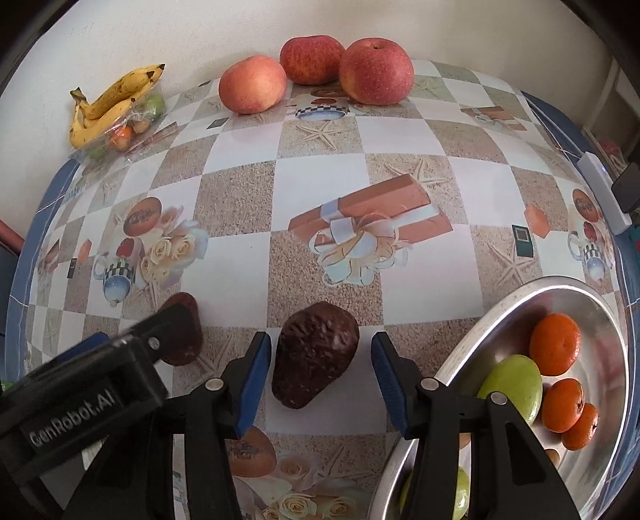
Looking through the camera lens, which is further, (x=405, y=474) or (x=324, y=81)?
(x=324, y=81)

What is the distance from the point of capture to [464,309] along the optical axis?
126mm

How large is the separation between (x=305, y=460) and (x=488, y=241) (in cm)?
17.6

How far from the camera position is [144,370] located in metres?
0.060

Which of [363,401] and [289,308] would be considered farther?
[289,308]

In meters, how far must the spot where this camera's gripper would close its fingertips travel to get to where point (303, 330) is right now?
0.029

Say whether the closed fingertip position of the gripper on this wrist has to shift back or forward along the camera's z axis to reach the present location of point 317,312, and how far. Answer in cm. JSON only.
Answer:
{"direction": "back", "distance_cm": 2.2}

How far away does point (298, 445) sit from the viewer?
110 millimetres

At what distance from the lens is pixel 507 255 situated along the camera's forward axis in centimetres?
13.1

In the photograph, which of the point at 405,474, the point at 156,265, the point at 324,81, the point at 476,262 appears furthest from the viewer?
the point at 324,81

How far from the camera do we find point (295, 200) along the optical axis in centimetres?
15.8

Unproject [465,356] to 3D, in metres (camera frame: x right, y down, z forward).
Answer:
(0.063, 0.035, 0.089)

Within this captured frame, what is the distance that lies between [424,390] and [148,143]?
370mm

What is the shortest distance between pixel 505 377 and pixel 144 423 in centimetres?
15.2

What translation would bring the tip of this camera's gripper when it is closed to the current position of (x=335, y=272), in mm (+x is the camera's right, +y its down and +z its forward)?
(9, -38, 12)

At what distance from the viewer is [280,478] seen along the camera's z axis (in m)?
0.103

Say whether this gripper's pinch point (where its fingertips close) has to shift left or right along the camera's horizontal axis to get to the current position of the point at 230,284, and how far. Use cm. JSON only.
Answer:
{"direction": "left", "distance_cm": 5.6}

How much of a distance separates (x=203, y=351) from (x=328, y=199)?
0.125 meters

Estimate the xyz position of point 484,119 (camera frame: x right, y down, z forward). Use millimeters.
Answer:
(186, -175, 187)

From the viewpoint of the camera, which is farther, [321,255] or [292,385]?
[321,255]

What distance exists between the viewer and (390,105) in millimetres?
197

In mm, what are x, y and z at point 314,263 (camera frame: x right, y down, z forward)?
(-3, -7, 144)

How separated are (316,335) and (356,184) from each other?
105 mm

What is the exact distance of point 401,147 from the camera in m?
0.164

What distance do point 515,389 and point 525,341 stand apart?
0.153 ft

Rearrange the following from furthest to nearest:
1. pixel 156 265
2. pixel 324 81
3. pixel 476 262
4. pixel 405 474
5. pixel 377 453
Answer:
1. pixel 324 81
2. pixel 156 265
3. pixel 476 262
4. pixel 377 453
5. pixel 405 474

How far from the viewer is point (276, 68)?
176 millimetres
